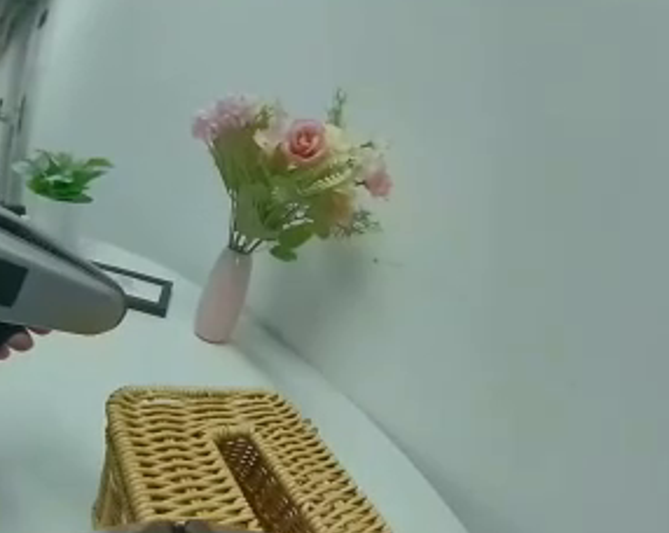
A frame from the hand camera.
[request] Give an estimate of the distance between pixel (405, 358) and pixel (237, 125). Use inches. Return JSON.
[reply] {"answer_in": 13.4}
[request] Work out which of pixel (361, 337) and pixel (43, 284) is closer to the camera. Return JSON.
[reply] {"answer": "pixel (43, 284)"}
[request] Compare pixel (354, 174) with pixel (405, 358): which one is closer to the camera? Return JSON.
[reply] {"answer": "pixel (354, 174)"}
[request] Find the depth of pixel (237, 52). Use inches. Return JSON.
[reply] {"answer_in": 27.2}
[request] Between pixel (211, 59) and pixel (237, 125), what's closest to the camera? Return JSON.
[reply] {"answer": "pixel (237, 125)"}
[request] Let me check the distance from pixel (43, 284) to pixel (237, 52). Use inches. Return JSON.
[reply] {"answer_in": 29.0}
